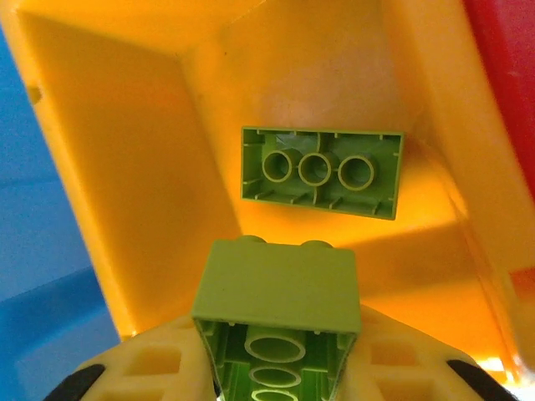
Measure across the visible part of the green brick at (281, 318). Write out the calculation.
Actual size ≈ 3.0 cm
Edges: (193, 318), (360, 318)
Size in the image = 360 - 193 = 167 px
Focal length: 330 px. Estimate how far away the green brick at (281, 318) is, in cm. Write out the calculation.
Distance from the camera = focal length × actual size / size in the image = 330 × 3.0 / 167 = 5.9 cm
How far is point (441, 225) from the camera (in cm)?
13.0
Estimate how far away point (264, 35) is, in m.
0.145
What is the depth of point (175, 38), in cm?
14.2
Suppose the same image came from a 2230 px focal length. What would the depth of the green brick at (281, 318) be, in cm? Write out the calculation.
Distance from the camera = focal length × actual size / size in the image = 2230 × 3.0 / 167 = 40.1 cm
